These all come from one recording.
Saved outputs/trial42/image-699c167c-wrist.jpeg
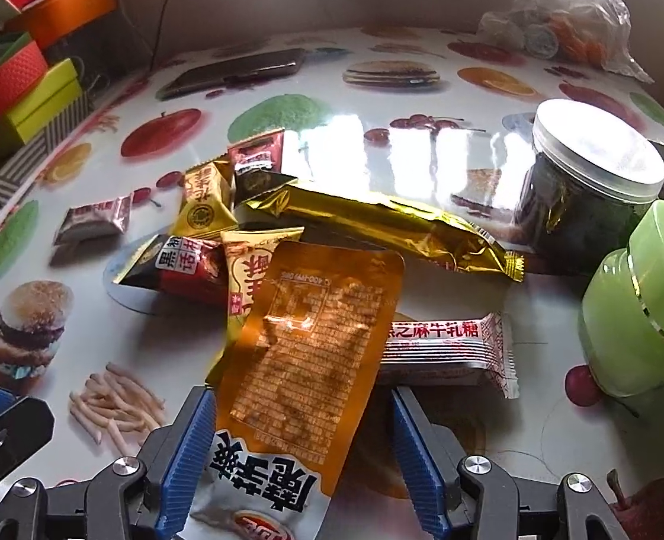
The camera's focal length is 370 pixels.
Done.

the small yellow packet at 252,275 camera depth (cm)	14.2
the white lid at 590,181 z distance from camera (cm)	11.6
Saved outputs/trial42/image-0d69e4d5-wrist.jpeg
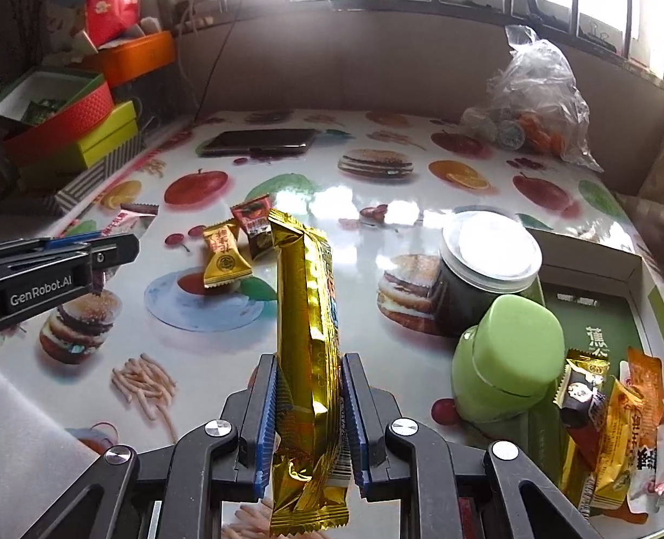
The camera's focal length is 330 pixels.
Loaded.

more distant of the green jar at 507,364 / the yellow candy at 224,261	yellow candy
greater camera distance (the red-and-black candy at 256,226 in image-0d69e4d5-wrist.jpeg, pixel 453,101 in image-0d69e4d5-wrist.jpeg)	pixel 453,101 in image-0d69e4d5-wrist.jpeg
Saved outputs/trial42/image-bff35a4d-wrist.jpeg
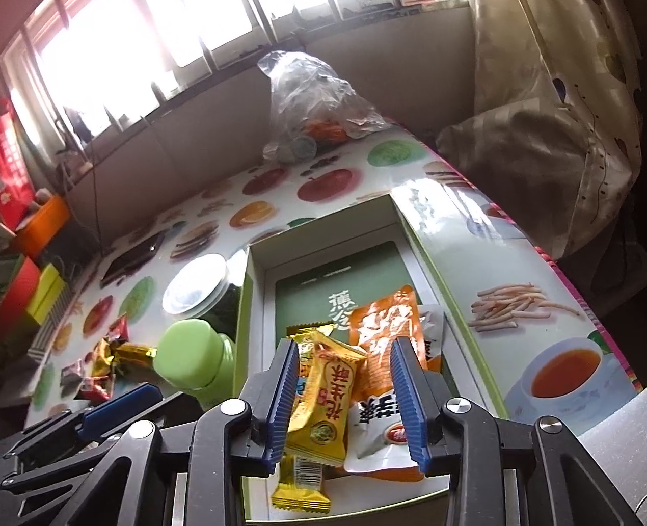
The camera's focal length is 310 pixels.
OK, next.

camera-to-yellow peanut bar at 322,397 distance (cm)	15.8
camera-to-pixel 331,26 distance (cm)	50.9
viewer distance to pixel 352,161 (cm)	46.0
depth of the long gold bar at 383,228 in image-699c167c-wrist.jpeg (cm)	16.0
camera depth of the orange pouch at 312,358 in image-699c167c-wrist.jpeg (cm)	11.9
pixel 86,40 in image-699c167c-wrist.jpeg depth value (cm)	40.9
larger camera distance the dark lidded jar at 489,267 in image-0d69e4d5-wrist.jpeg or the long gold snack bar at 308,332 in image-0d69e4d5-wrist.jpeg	dark lidded jar
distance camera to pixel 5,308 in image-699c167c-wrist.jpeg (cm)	18.1
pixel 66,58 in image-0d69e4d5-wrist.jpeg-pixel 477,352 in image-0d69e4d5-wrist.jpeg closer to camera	pixel 477,352 in image-0d69e4d5-wrist.jpeg
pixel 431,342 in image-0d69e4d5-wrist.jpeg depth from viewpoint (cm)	21.6
